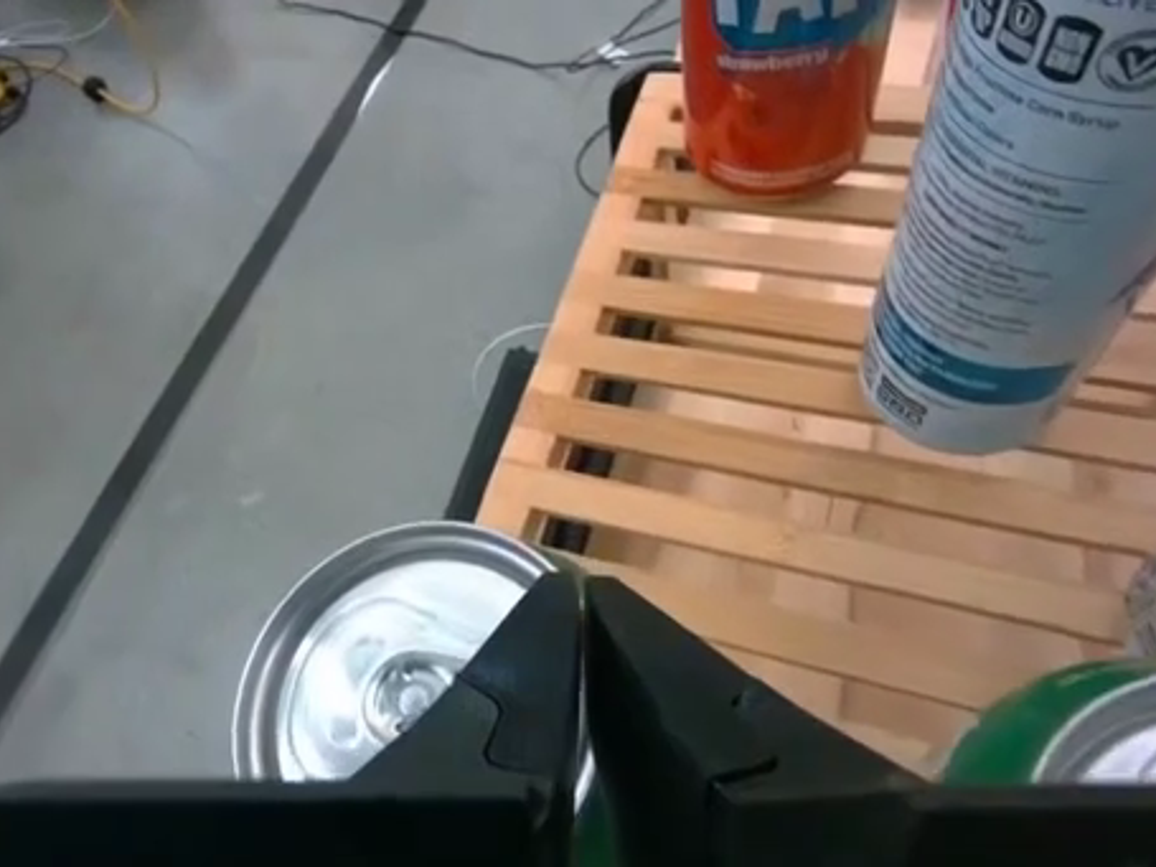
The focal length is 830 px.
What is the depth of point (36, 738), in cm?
135.9
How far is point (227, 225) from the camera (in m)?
1.87
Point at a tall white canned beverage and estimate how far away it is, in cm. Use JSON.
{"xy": [1103, 97], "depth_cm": 13.4}
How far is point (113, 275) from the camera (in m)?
1.86
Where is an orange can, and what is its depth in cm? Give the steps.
Location: (783, 54)
Edges: (687, 97), (872, 97)
Size in the image = 872 - 687 = 185 px
Physical size ≈ 5.9 cm
Distance from the camera = focal length * physical size / size in the image = 830 * 5.9 / 185 = 26.5 cm
